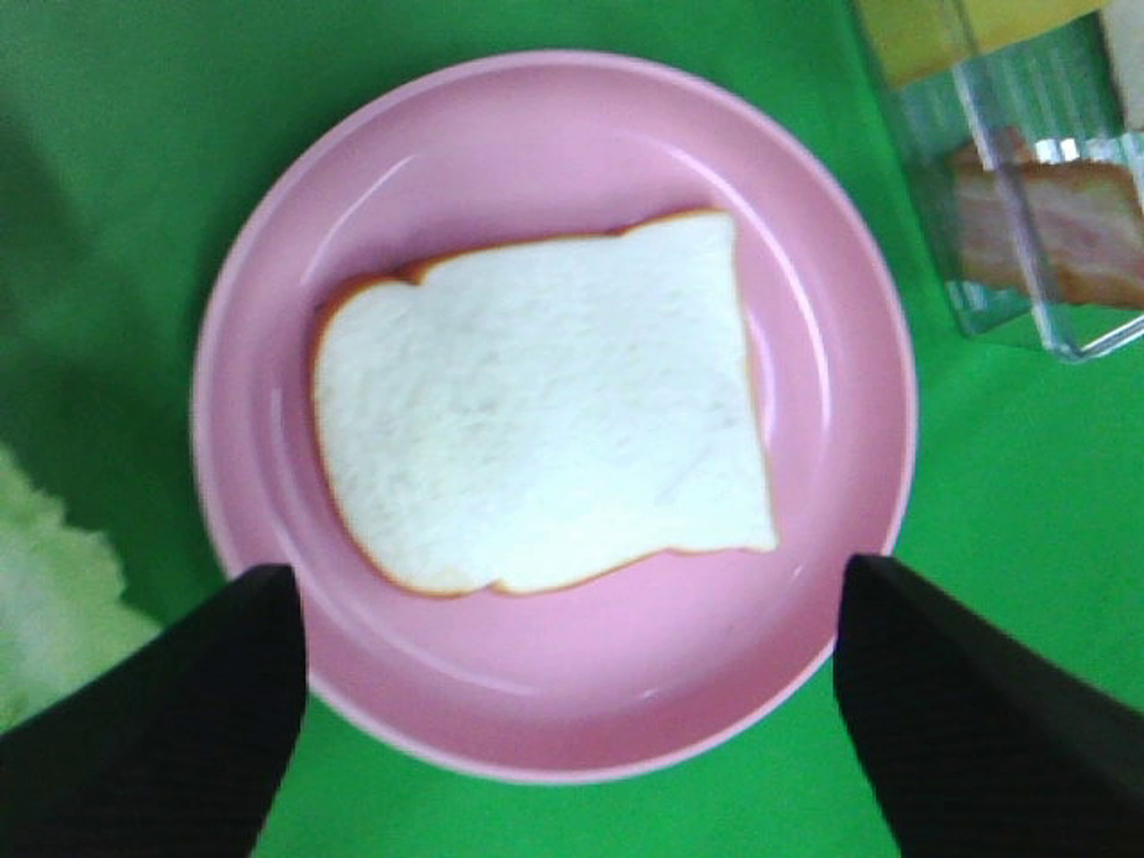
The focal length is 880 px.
Question: How wide does the hand have to open to take the bread slice at pixel (546, 401) (cm)? Round it. Answer in JSON.
Answer: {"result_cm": 12}

Question: Need depth of the plate at pixel (269, 322) from the camera. I need it in cm. Round it. Answer in JSON.
Answer: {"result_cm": 23}

Question: Tell me how far into the scene the bread slice at pixel (546, 401) sits, measured from the camera. I need it in cm. Round it. Answer in JSON.
Answer: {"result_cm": 24}

